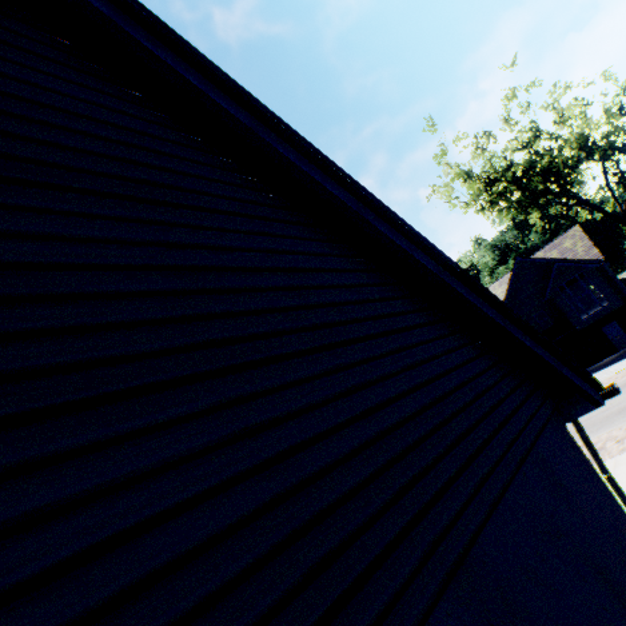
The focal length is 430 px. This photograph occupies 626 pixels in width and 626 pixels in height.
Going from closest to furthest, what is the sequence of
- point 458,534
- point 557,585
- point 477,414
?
point 458,534
point 557,585
point 477,414

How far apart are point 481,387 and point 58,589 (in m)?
3.55

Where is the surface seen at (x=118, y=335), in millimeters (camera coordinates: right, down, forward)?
(-824, 83, 1944)

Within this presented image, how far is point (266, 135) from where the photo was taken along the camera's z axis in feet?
10.2

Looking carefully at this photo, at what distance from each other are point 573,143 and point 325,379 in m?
30.3

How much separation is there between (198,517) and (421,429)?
1738 mm

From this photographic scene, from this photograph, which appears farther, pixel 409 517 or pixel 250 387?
pixel 409 517

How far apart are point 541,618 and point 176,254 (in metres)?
3.11

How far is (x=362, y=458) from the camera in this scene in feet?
8.16

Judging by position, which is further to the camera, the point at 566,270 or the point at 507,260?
the point at 507,260

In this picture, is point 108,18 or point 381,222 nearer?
point 108,18

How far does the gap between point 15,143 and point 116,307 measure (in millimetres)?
989

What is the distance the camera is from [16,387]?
160 cm

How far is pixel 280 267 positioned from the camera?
9.89 feet

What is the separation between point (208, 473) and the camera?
1.87m

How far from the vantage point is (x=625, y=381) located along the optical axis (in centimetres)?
2226

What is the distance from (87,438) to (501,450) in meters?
3.17

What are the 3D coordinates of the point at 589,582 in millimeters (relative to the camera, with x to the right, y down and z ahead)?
(2141, 2057, 3329)

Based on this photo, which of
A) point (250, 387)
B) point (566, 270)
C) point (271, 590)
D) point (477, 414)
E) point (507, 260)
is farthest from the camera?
point (507, 260)

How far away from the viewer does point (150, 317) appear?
210cm

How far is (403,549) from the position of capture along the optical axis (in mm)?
2313

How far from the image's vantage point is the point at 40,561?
1.40 meters

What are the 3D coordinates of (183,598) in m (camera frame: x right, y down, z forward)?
(-0.42, 0.94, 1.58)
